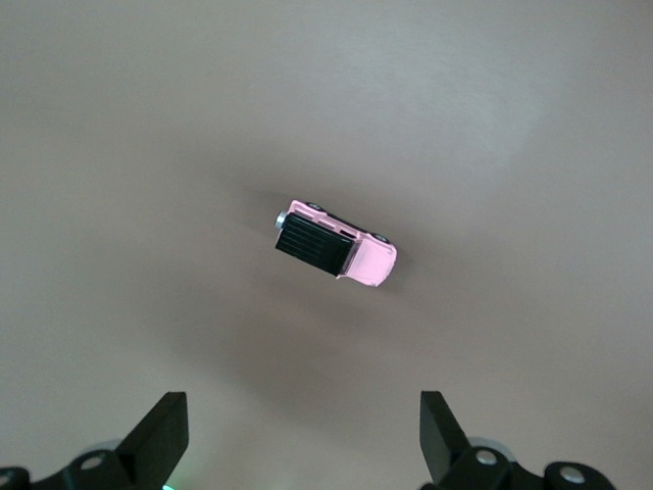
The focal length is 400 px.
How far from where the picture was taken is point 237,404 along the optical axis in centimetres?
52.3

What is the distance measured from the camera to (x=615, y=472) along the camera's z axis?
487 mm

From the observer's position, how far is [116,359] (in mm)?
525

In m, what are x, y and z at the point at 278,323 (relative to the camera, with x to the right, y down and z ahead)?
(-0.063, 0.090, 0.483)

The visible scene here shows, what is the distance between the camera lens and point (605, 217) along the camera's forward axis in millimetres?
407

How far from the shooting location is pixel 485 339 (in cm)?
45.9

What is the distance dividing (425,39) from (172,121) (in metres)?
0.276

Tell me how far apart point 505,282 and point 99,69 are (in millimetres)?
500

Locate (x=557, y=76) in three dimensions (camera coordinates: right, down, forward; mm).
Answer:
(218, -166, 376)

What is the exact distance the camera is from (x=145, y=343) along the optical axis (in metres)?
0.512

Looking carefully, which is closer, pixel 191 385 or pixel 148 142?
pixel 148 142

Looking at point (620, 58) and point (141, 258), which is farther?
point (141, 258)

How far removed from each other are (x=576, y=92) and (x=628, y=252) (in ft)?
0.578

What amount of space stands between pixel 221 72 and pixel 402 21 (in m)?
0.188

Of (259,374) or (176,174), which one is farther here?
(259,374)

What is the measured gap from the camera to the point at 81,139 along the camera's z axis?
1.464 feet

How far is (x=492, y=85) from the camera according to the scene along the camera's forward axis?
1.260 feet

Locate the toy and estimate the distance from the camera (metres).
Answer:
(335, 243), 0.389 metres
